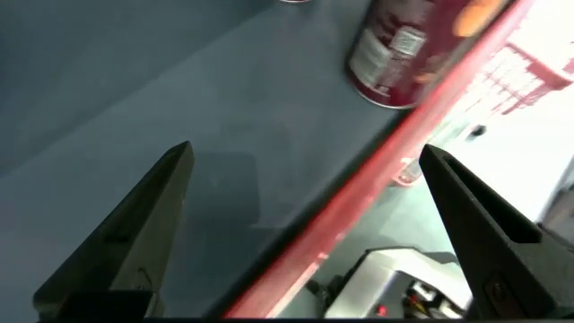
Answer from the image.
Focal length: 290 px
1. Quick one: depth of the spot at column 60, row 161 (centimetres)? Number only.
17.4
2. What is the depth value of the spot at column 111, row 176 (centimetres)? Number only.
17.3
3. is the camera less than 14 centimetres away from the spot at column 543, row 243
yes
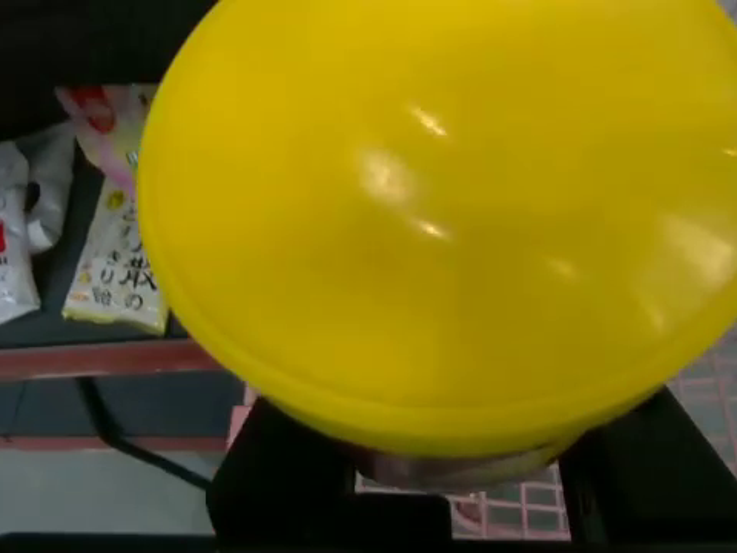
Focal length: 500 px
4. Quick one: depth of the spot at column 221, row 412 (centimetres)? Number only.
93.3
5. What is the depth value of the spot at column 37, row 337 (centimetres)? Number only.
57.5
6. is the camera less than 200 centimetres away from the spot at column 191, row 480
yes
